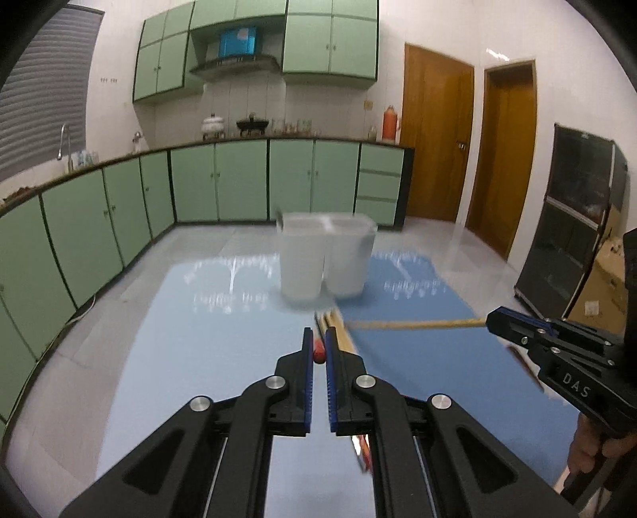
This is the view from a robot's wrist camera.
**What's the length of the vector from the point at <523, 205> to the point at <221, 103>? Give it in centimetres. Round it. Number only.**
310

**What's the length of the vector from the point at <203, 85> to the point at <507, 355>? Give it in centimetres. Round it. Number only.**
293

**What's the length of the vector from the point at <115, 243> to the point at <366, 199>? Give it in centimetres. Round it. Number only.**
195

**depth of the point at <523, 205>
Give it in centimetres. Round it. Number only.**
160

**Tell me the distance from the camera to the point at <507, 355>. Give it in centimetres. Round it. Number only.**
29

**At what distance from the camera does the point at <203, 85> appear? Give it in centimetres. Round it. Number only.**
176

